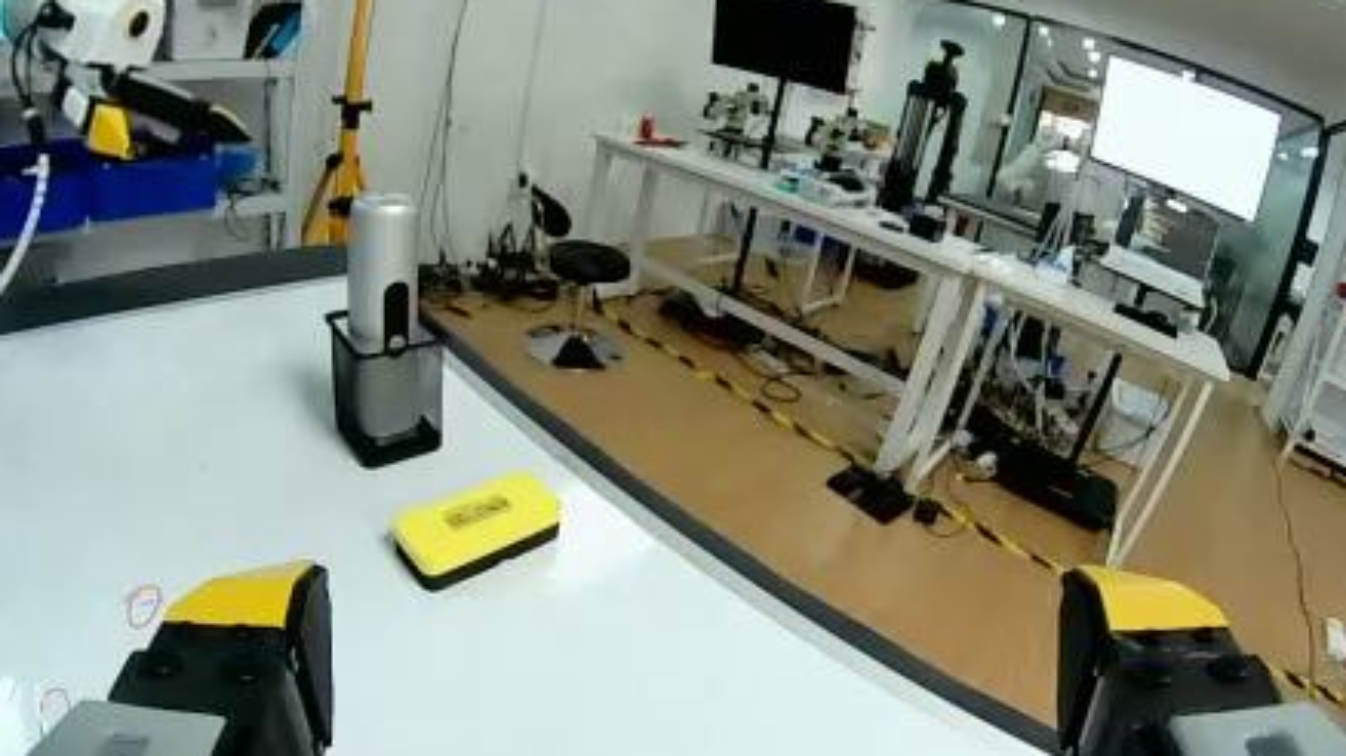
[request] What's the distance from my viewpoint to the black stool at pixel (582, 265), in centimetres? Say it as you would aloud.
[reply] two hundred eighteen centimetres
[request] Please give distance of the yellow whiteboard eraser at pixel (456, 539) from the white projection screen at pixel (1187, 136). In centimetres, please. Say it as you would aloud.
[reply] two hundred eleven centimetres
